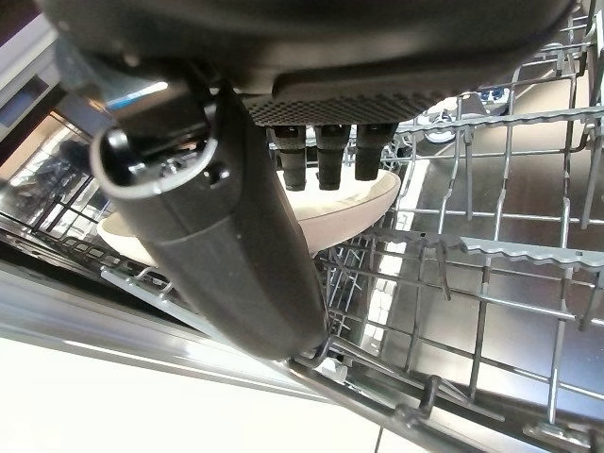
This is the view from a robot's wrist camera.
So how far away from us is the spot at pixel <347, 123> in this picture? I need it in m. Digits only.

0.090

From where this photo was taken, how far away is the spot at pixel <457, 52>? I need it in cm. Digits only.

5.2

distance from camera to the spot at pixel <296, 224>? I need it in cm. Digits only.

8.6

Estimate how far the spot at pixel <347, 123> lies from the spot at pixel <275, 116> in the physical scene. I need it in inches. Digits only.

0.9

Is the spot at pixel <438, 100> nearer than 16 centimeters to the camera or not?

yes

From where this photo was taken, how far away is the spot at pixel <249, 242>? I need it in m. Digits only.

0.064

